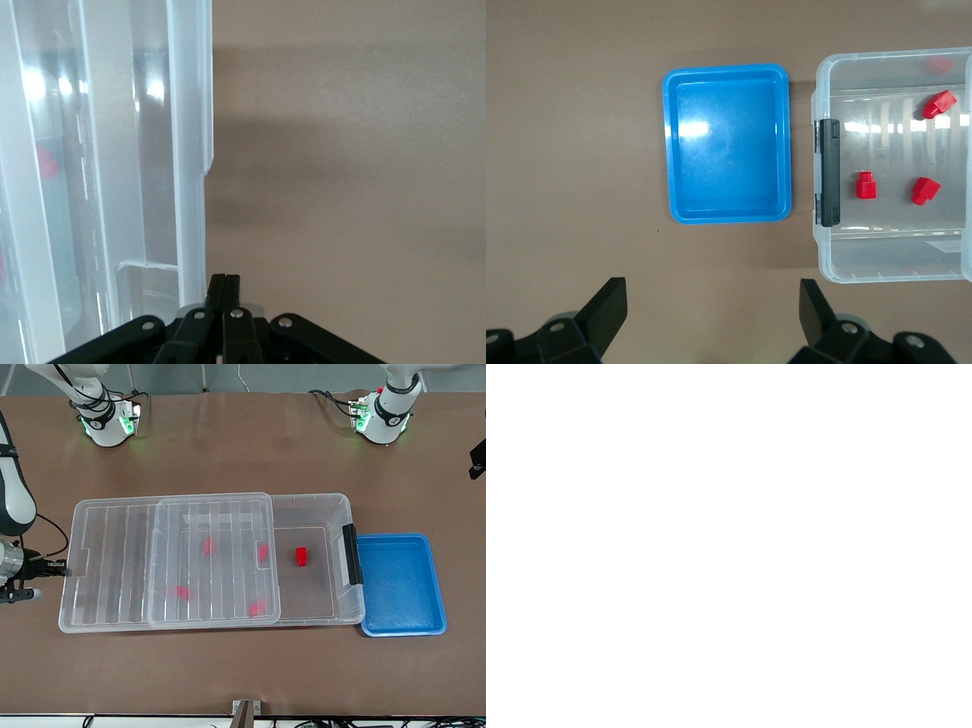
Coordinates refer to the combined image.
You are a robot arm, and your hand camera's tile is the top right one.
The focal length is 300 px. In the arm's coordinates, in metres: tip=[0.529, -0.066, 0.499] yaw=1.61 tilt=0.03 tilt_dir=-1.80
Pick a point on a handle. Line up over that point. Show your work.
Handle: pixel (826, 174)
Where the gripper would land: (734, 195)
Error right in the image ≈ 0.156 m
Error up in the image ≈ 0.053 m
Image right, in the arm's axes = (cos(yaw), sin(yaw)) = (cos(1.61), sin(1.61)) = (-0.039, 0.999)
Image up, in the arm's axes = (-sin(yaw), cos(yaw)) = (-0.999, -0.039)
Move = error right × image right + error up × image up = 0.156 × (-0.039, 0.999) + 0.053 × (-0.999, -0.039) = (-0.059, 0.154) m
New position = tip + move = (0.529, -0.066) + (-0.059, 0.154) = (0.470, 0.088) m
Length of the move = √((-0.059)² + 0.154²) = 0.165 m
Already lined up (within 0.02 m)? 0.165 ≥ 0.02, so no
